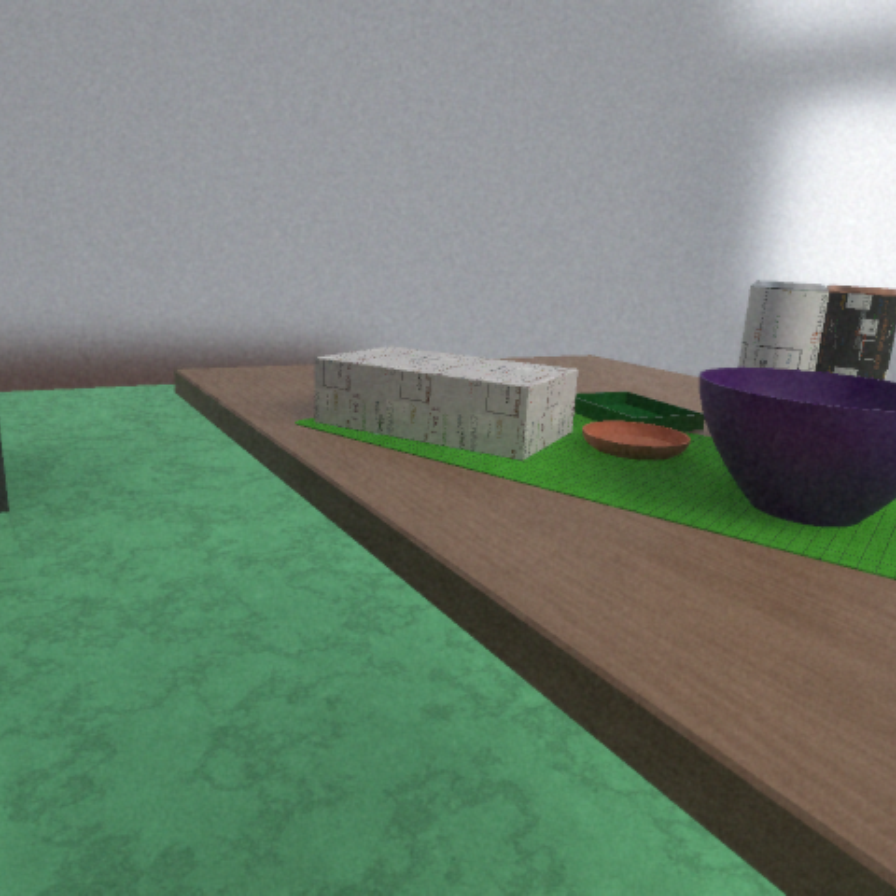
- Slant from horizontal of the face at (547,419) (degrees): 90
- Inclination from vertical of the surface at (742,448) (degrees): 27
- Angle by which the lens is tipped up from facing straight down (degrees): 75
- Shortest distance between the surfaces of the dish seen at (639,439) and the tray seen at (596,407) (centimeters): 1
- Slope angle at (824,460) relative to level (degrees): 65
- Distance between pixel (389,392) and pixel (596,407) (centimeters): 21
